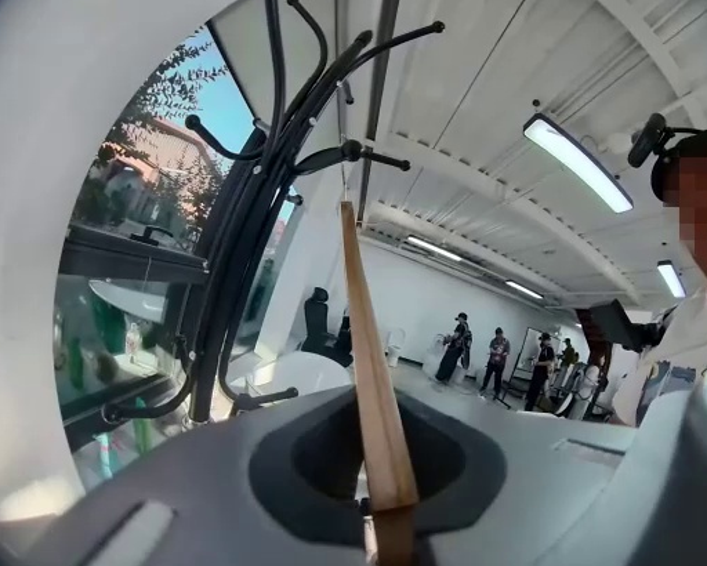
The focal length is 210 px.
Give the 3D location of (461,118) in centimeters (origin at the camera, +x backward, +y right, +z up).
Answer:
(-129.1, 84.5, 134.3)

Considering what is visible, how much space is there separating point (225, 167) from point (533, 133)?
175.0 cm

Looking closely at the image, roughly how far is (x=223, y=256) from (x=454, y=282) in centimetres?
465.2

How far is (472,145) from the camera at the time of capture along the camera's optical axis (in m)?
1.518

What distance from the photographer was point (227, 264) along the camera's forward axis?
0.235m

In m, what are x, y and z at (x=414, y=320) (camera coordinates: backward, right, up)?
(-4.280, 1.305, -0.816)

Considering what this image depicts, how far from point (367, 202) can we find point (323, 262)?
1.323m

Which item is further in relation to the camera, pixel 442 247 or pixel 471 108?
pixel 442 247

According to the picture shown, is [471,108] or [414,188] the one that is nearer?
[471,108]

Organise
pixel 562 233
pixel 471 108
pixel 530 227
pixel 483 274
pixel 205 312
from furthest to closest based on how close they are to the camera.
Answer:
pixel 483 274, pixel 530 227, pixel 562 233, pixel 471 108, pixel 205 312

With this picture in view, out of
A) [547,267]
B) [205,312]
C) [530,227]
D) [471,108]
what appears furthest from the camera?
[547,267]

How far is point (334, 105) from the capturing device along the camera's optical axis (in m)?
1.255

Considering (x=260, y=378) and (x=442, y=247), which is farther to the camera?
(x=442, y=247)

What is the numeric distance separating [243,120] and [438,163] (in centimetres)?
174.8

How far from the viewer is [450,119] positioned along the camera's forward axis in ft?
4.447

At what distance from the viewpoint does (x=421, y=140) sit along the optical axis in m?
1.735

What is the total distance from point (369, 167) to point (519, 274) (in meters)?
3.471

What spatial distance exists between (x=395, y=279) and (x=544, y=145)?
11.696 ft

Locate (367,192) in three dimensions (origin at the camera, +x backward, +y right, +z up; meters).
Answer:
(-2.862, 0.196, 1.306)

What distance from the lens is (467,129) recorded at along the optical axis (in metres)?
1.368

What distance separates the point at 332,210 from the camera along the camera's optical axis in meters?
1.796

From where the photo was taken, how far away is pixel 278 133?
22.7 cm

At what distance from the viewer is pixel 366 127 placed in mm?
1628
